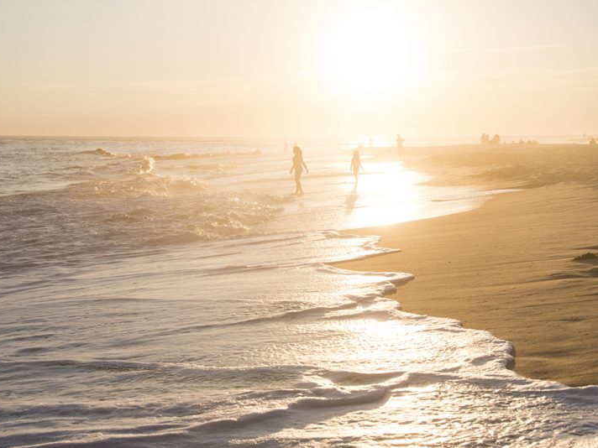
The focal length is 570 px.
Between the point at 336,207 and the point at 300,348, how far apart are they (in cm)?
1218

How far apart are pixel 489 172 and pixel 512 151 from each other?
642 inches

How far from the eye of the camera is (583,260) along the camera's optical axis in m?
6.62

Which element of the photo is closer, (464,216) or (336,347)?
(336,347)

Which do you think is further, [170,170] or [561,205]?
[170,170]

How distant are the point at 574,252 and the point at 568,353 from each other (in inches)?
133

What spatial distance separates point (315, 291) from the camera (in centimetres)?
654

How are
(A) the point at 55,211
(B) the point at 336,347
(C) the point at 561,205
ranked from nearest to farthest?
(B) the point at 336,347 → (C) the point at 561,205 → (A) the point at 55,211

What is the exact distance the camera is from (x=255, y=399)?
3669mm

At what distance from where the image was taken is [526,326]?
15.7ft

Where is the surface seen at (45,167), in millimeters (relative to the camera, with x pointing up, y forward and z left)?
(4011, 40009, 17919)

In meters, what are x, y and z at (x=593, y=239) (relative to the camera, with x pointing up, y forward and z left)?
(-0.21, 7.70, -4.00)

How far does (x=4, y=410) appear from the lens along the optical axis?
3785mm

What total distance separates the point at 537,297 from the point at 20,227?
41.6 feet

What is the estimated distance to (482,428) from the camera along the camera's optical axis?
314 cm

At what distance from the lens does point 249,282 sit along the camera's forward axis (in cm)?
724

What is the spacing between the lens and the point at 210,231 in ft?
42.6

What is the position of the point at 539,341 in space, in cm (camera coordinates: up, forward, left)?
(-92, 443, -188)

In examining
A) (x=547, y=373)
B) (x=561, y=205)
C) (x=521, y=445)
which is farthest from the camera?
(x=561, y=205)

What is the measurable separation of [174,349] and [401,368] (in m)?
1.93

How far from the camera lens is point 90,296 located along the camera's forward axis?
279 inches

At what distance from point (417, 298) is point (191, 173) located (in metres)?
35.3

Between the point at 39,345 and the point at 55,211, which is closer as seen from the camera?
the point at 39,345
